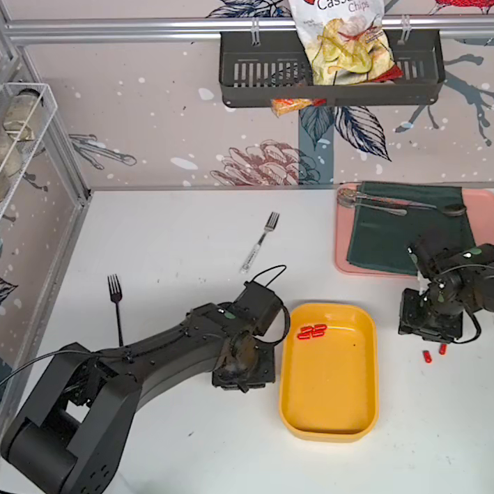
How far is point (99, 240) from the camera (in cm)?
114.8
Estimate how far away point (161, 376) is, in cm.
52.8
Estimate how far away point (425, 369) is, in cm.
93.8
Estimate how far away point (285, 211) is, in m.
1.173
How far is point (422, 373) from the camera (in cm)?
93.0
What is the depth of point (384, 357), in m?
0.945
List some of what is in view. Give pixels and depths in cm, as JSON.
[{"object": "iridescent metal spoon", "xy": [351, 198], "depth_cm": 120.5}, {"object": "dark green cloth napkin", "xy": [394, 243], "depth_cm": 111.9}, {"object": "silver fork", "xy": [272, 224], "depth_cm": 115.8}, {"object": "pink plastic tray", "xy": [485, 210], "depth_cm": 117.9}]
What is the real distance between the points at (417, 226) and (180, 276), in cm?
53.9
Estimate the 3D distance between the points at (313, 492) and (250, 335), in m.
0.325
